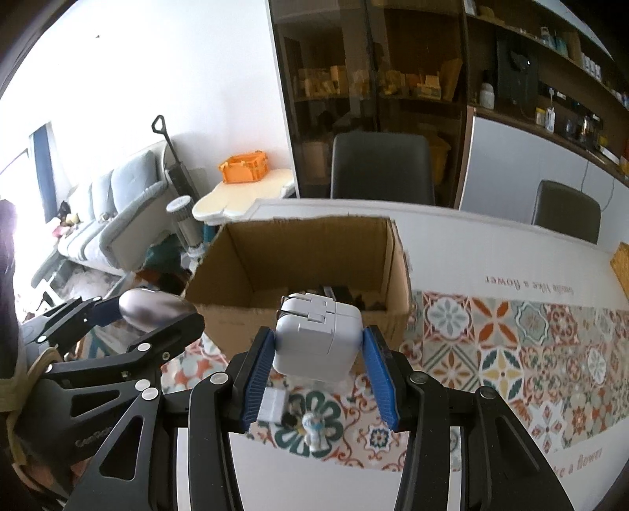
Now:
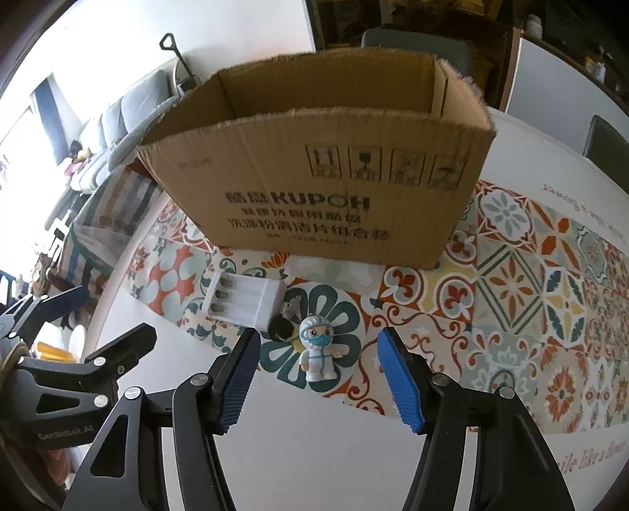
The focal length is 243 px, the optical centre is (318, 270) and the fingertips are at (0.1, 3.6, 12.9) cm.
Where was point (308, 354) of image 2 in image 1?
[310, 435]
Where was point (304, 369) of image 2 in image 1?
[308, 444]
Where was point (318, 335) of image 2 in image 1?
[315, 423]
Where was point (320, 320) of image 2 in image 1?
[316, 414]
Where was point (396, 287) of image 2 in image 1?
[364, 388]
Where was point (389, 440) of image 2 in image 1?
[369, 487]
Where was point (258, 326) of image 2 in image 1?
[273, 419]
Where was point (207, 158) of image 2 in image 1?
[241, 323]
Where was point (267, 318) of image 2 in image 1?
[280, 415]
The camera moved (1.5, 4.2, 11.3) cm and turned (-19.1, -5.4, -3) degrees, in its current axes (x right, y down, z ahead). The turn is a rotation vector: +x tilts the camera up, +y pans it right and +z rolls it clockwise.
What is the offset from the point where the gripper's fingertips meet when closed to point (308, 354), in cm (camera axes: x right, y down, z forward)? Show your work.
Same point in image 1: (310, 435)
Lens distortion: too large to triangulate
Depth ≈ 17.6 cm
Right of the camera ≈ -0.7 cm
Down from the camera ≈ 6.3 cm
From the fingertips = (right, down, depth) - fingertips = (-0.7, 6.3, 17.6) - (0.1, 3.6, 12.9) = (-0.8, 2.7, 4.7) cm
If I closed now, would that point be between the fingertips? no
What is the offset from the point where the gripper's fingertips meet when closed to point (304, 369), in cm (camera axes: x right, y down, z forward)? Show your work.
Same point in image 1: (308, 444)
Lens distortion: too large to triangulate
Depth ≈ 17.2 cm
Right of the camera ≈ -1.0 cm
Down from the camera ≈ 7.4 cm
From the fingertips = (right, down, depth) - fingertips = (-1.0, 7.4, 17.2) - (0.1, 3.6, 12.9) = (-1.1, 3.8, 4.3) cm
If I closed now, would that point be between the fingertips? no
